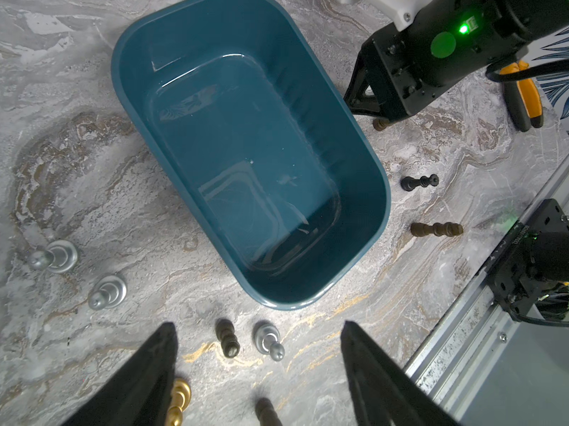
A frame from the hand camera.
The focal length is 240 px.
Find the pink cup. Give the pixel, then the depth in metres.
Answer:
I don't see the pink cup anywhere in the frame.
I'd like to know the distance between the can at column 191, row 252 and the spot at pixel column 413, row 159. Reply in plain English.
Answer:
There isn't a can in this view.
Where in the image do you see the storage box, and how far from the camera (in metres)?
Answer:
column 246, row 158, 0.244 m
